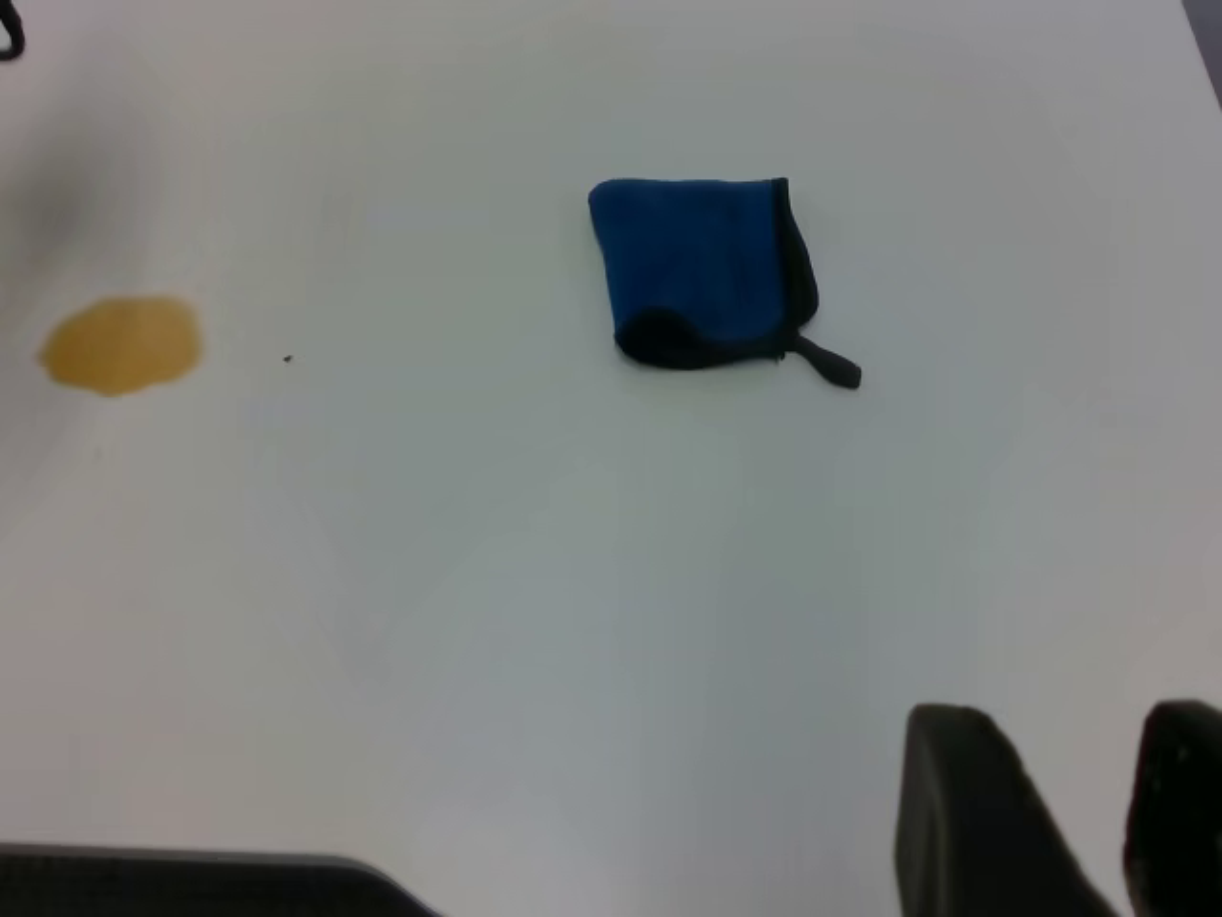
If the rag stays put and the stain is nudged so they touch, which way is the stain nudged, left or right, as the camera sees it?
right

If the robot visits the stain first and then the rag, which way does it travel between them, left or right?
right

